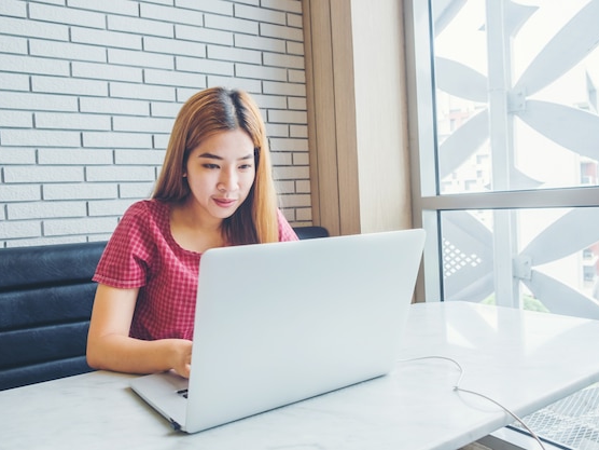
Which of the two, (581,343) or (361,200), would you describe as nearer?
(581,343)

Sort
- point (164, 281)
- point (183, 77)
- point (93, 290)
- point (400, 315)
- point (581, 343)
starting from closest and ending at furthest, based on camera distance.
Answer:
1. point (400, 315)
2. point (581, 343)
3. point (164, 281)
4. point (93, 290)
5. point (183, 77)

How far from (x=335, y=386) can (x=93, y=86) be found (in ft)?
5.94

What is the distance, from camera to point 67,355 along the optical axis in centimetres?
193

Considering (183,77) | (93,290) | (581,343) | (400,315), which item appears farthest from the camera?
(183,77)

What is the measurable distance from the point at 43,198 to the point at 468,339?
169 centimetres

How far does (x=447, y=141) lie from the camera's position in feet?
8.75

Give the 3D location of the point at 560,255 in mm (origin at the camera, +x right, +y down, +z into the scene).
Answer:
(1031, 119, 2160)

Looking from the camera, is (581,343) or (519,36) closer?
(581,343)

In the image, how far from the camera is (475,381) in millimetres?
954

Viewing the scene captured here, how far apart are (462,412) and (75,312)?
150 centimetres

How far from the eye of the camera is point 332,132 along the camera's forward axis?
2712mm

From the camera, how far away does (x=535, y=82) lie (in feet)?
7.28

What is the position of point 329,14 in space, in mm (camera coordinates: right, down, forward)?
(144, -1015, 2673)

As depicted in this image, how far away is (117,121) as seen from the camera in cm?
232

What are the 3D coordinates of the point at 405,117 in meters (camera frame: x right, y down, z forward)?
(0.52, -0.53, 2.71)

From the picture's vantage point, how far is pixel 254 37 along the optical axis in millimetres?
2690

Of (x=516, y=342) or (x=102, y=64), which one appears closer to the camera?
(x=516, y=342)

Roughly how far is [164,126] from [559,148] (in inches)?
64.6

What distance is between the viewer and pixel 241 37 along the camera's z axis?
265 centimetres

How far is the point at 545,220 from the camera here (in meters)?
2.19

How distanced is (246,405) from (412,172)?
6.79ft

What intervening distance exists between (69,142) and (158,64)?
1.71 feet
